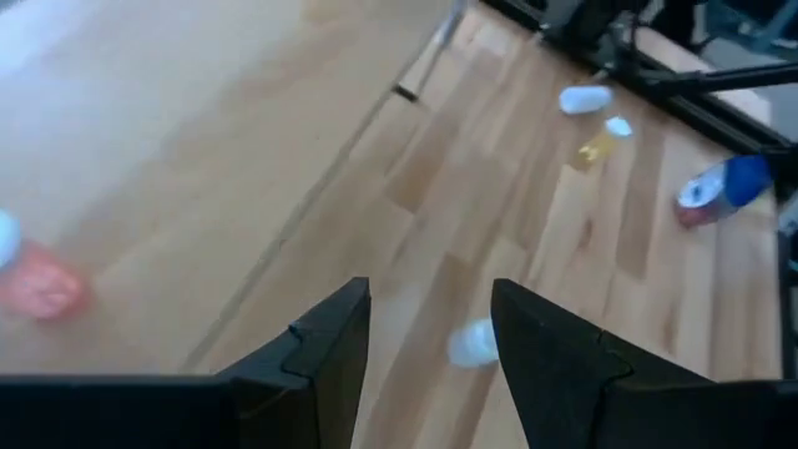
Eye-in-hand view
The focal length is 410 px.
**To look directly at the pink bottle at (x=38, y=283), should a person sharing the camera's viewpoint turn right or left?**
left

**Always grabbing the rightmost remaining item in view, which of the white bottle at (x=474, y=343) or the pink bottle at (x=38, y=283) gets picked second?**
the pink bottle

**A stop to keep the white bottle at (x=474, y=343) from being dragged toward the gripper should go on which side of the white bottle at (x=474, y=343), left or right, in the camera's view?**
left

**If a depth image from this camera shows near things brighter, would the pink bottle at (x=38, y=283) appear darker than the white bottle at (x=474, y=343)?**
no

